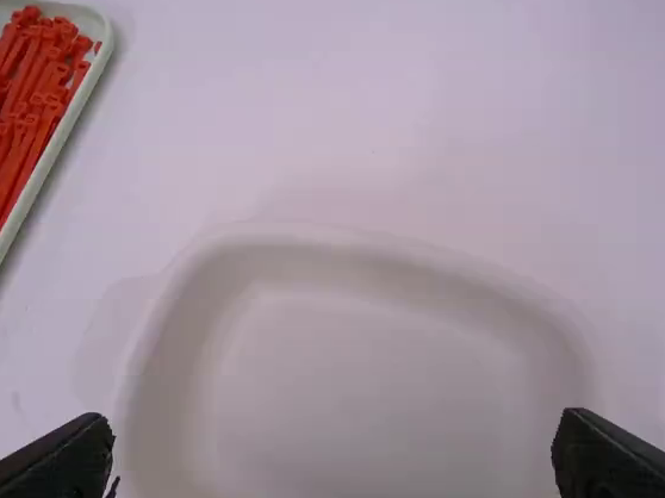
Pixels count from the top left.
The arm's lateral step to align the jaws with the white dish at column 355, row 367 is 10 mm right.
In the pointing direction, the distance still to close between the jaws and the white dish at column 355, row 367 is 109 mm.
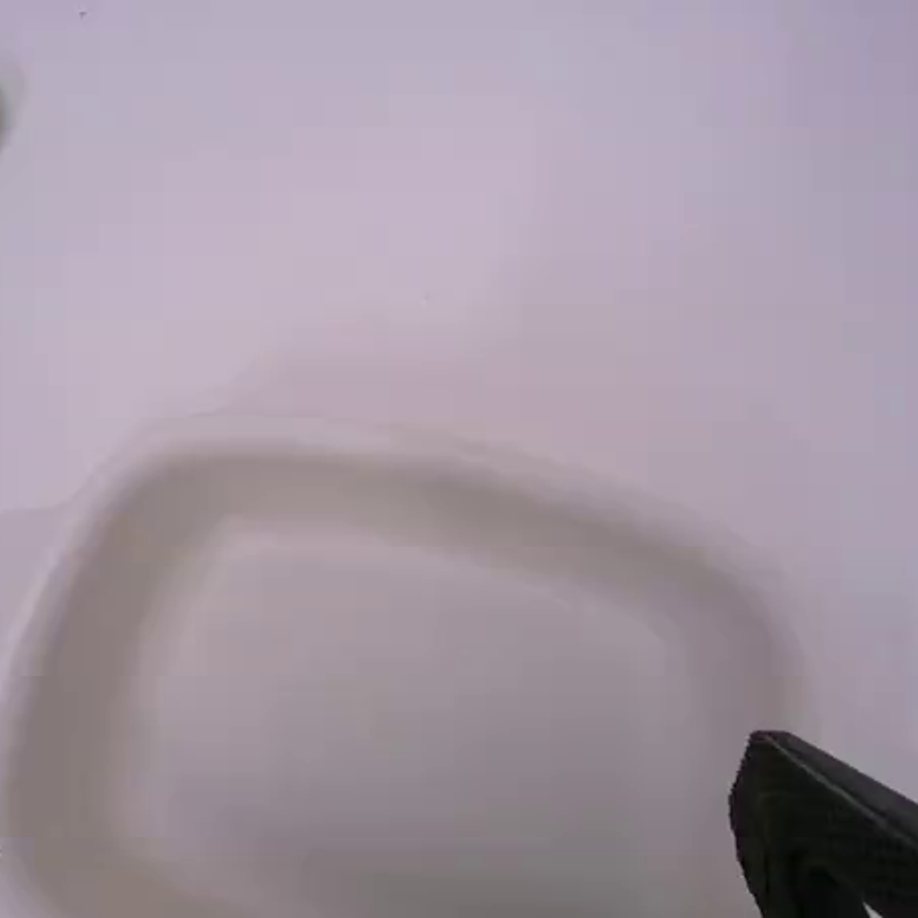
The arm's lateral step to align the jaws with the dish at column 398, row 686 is 10 mm right.
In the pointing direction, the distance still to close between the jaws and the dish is 104 mm.
